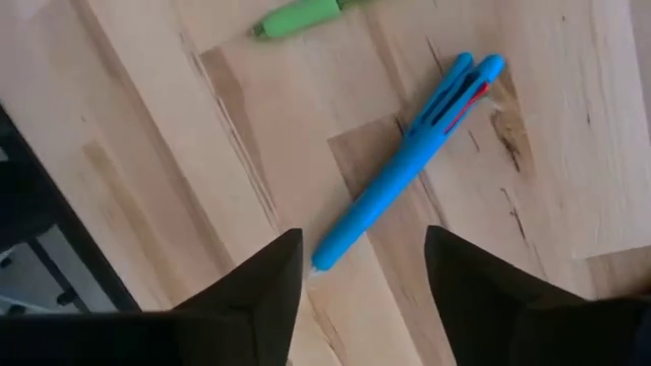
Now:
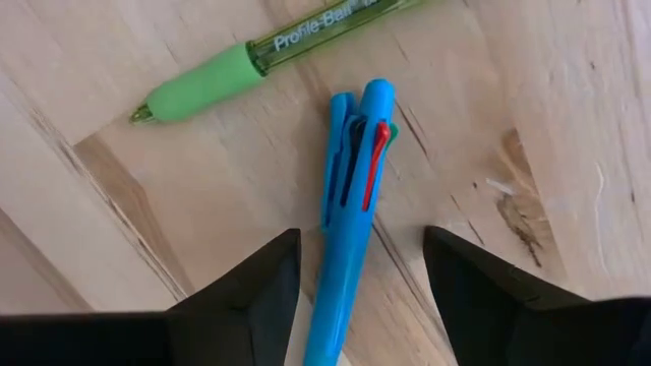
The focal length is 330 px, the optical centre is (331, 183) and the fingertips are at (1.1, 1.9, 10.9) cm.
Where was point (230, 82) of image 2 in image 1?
[318, 13]
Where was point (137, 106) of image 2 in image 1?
[252, 27]
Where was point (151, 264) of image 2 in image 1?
[237, 150]
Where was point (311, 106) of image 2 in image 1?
[368, 38]
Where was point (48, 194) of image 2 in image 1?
[175, 89]
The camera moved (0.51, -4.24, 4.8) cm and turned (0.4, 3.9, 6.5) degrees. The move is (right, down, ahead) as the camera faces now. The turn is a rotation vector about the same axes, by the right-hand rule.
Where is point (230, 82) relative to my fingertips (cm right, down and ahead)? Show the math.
Same point in image 1: (318, 13)
Lens distortion: small
Corrected for the turn = (318, 13) rotated by (-0.4, -3.9, -6.5) degrees = (276, 19)
Parallax in y = 19 - 82 = -63 px
Pixels from centre = 19 - 183 = -164 px
Depth = (focal length * move down - pixels from centre * move ahead) / parallax = (330 * (-4.24) - (-164) * 4.8) / (-63) = (-1399.2 - (-787.2)) / (-63) = -612 / (-63) = 9.7 cm
Right of the camera = (x - centre x) * depth / focal length = (230 - 331) * 9.7 / 330 = -3.0 cm
Down from the camera = (y - centre y) * depth / focal length = (82 - 183) * 9.7 / 330 = -3.0 cm
Offset = (right, down, depth) - fingertips = (-3.0, -3.0, 9.7) - (1.1, 1.9, 10.9) = (-4.1, -4.9, -1.2) cm
If I closed now, would that point be between the fingertips? no
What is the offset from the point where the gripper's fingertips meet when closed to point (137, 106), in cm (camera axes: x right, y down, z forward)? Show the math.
Same point in image 1: (252, 27)
Lens distortion: small
Corrected for the turn = (252, 27) rotated by (-0.4, -3.9, -6.5) degrees = (211, 38)
Parallax in x = 211 - 137 = 74 px
Pixels from centre = 211 - 331 = -120 px
Depth = (focal length * move right - pixels from centre * move ahead) / parallax = (330 * 0.51 - (-120) * 4.8) / 74 = (168.3 - (-576)) / 74 = 744.3 / 74 = 10.1 cm
Right of the camera = (x - centre x) * depth / focal length = (137 - 331) * 10.1 / 330 = -5.9 cm
Down from the camera = (y - centre y) * depth / focal length = (106 - 183) * 10.1 / 330 = -2.4 cm
Offset = (right, down, depth) - fingertips = (-5.9, -2.4, 10.1) - (1.1, 1.9, 10.9) = (-7.0, -4.3, -0.8) cm
If I closed now, would that point be between the fingertips? no
